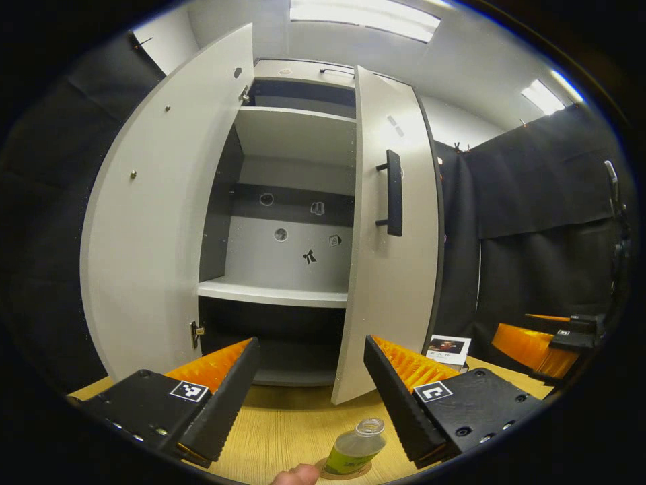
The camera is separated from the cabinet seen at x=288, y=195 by 622 mm.
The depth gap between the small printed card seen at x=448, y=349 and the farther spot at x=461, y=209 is 546 mm.
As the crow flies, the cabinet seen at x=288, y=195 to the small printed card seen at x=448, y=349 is 691 mm.
